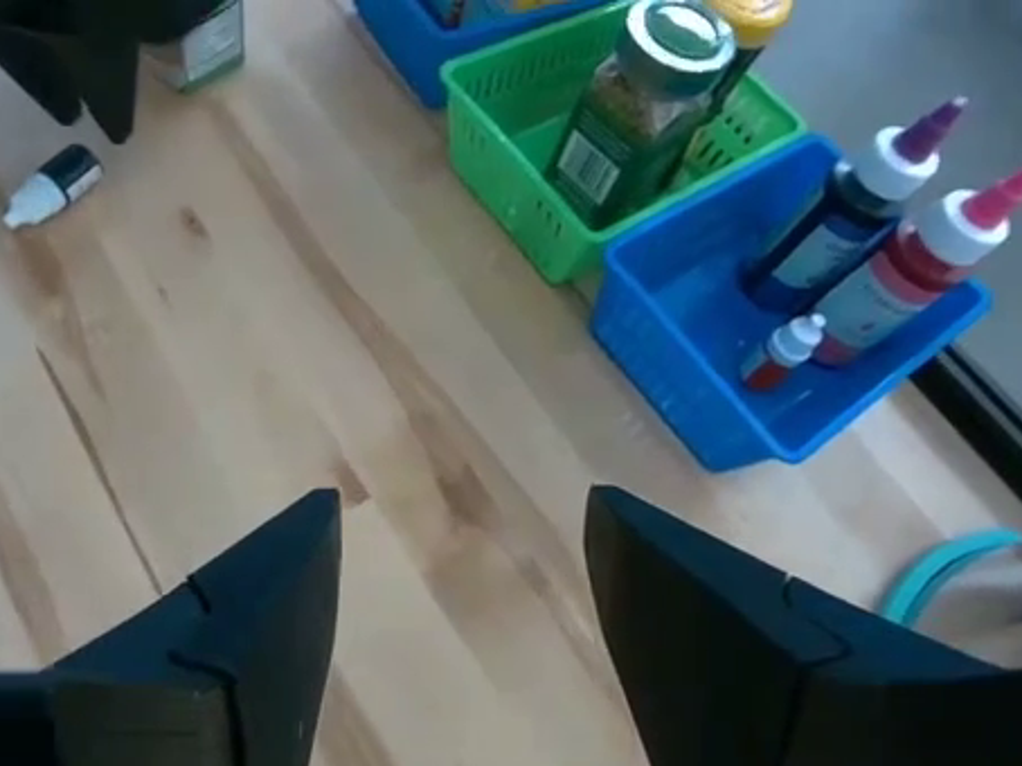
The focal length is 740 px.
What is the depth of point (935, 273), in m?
0.294
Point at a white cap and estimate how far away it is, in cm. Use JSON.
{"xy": [798, 336], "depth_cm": 31.4}
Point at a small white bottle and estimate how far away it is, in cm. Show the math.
Position in the image: (70, 170)
Edges: (5, 223), (93, 157)
Size in the image = sqrt((93 - 5)**2 + (223 - 157)**2) = 110 px
Real size ~ 4.8 cm
Distance = focal length * real size / size in the image = 740 * 4.8 / 110 = 32.3 cm
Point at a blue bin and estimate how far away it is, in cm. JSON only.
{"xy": [676, 361], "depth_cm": 29.8}
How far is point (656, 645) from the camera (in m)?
0.083
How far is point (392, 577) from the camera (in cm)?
28.3
